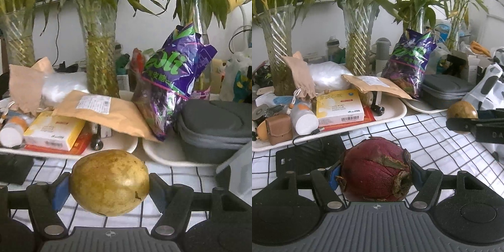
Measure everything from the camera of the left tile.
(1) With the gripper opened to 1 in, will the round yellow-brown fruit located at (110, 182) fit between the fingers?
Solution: No.
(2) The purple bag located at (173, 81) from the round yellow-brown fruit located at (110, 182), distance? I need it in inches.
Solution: 10.2 in.
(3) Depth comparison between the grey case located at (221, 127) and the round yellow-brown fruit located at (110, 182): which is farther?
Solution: The grey case.
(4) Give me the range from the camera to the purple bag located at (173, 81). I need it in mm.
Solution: 314 mm.
